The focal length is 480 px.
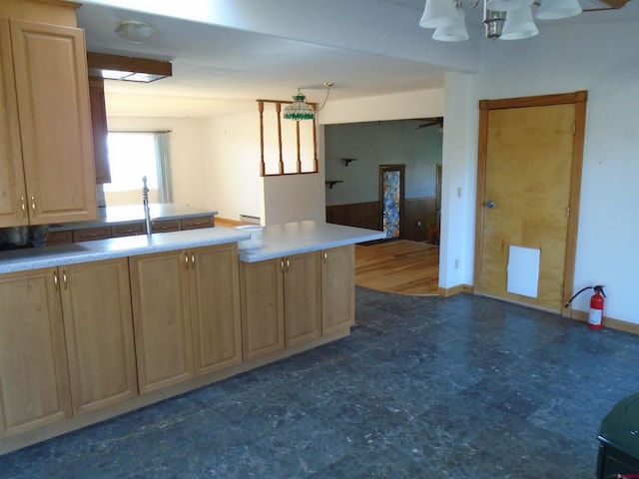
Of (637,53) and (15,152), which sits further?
(637,53)

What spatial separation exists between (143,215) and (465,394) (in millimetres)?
3728

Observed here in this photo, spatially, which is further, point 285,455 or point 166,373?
point 166,373

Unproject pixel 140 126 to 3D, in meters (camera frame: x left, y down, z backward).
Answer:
(3.46, -2.19, -9.24)

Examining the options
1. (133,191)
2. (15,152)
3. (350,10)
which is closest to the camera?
(15,152)

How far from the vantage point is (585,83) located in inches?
160

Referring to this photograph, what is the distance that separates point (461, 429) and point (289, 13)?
109 inches

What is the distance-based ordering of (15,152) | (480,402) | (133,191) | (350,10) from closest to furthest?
(15,152)
(480,402)
(350,10)
(133,191)

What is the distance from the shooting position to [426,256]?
693 cm

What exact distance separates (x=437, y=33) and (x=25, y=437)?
2.84 m

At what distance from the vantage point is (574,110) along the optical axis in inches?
163

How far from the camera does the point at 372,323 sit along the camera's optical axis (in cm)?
426

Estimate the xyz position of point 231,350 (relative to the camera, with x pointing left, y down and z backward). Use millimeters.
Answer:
(589, 742, -3191)

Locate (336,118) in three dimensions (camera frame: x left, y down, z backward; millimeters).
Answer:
(-261, -1811, -7145)

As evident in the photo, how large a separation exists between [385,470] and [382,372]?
106cm

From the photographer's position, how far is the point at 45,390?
8.13 ft

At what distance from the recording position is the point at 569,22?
4.01m

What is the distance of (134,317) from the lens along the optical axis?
274 centimetres

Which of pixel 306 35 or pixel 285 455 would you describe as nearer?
pixel 285 455

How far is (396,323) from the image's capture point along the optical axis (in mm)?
4250

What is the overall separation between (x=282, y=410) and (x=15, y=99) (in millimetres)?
2155

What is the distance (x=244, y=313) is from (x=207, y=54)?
2.00 meters

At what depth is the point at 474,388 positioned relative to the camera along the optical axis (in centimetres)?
307
